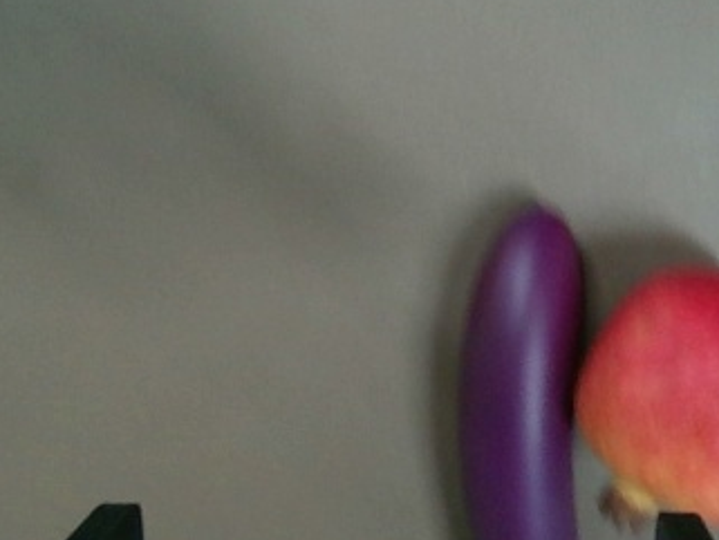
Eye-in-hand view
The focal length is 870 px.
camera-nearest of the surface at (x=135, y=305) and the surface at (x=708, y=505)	the surface at (x=708, y=505)
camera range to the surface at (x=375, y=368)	31 cm
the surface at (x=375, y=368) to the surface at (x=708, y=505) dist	12 cm
